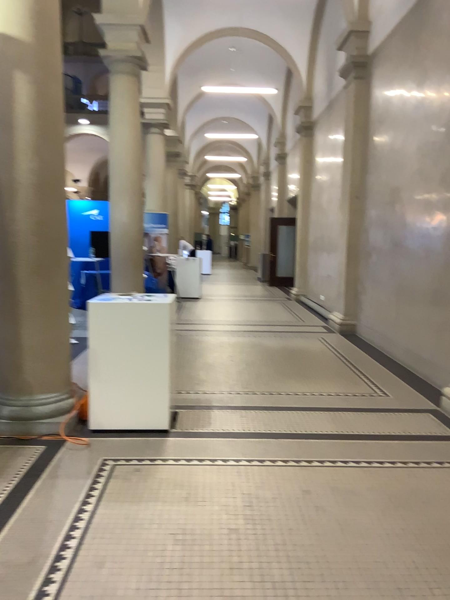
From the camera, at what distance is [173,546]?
237 cm

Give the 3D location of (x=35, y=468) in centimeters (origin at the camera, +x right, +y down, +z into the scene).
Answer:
(-118, 110, 311)

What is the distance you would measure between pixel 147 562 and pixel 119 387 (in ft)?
5.30

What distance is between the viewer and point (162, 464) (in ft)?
10.6

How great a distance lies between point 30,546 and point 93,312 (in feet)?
5.60

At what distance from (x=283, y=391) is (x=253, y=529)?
2.30m

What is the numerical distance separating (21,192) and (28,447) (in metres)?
1.78

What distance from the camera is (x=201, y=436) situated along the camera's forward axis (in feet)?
12.2

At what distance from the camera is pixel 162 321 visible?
3.69 m

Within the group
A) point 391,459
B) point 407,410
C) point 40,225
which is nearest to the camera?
point 391,459

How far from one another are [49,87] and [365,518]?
3.47 metres

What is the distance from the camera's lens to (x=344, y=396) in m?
4.66

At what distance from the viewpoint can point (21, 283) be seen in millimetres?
3600

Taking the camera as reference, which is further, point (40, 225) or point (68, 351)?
point (68, 351)

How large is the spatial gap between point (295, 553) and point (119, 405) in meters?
1.83

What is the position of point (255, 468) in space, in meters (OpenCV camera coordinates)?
(0.20, 1.12, 3.19)

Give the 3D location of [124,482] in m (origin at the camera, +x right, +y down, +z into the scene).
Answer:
(-0.59, 1.13, 2.96)

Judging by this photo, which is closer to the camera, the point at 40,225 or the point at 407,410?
the point at 40,225

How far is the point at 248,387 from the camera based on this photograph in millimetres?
4859

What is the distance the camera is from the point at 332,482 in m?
3.01

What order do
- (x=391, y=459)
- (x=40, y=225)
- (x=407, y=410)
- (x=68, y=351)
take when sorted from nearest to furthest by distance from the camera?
1. (x=391, y=459)
2. (x=40, y=225)
3. (x=68, y=351)
4. (x=407, y=410)

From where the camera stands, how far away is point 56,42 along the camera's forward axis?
3.60m
